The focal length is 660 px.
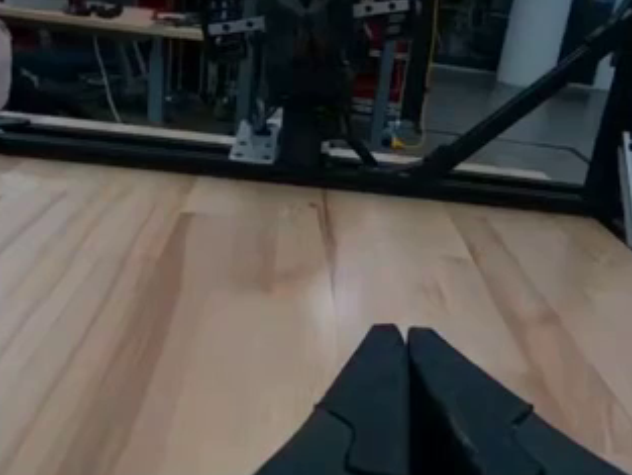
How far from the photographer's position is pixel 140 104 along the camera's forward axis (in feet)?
11.120

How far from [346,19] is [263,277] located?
23.4 centimetres

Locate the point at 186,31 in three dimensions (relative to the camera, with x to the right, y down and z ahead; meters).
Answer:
(-0.565, -0.911, 2.952)

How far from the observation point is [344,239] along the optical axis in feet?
2.061

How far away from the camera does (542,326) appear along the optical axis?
0.506 meters

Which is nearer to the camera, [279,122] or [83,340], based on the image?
[83,340]

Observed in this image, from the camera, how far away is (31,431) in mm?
341

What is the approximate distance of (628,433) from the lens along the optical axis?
388mm

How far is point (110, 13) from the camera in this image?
3168mm

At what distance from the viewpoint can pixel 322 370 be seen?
16.48 inches

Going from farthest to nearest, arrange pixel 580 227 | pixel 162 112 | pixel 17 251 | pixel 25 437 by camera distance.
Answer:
pixel 162 112 > pixel 580 227 > pixel 17 251 > pixel 25 437

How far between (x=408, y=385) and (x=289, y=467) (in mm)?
25

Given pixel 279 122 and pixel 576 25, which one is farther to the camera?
pixel 576 25

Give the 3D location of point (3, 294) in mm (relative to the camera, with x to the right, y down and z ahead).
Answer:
(-215, 39, 466)

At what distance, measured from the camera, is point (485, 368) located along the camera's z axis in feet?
1.445

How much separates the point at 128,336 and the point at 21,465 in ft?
0.402

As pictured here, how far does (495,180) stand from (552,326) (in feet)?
1.091

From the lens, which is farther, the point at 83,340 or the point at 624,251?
the point at 624,251

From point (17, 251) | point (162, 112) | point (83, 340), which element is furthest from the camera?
point (162, 112)

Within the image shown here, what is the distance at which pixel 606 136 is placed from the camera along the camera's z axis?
74.7 cm

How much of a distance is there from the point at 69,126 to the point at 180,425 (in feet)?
1.878

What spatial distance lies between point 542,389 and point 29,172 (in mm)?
550

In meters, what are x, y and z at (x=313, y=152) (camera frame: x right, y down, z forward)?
(-0.001, -0.097, 0.753)
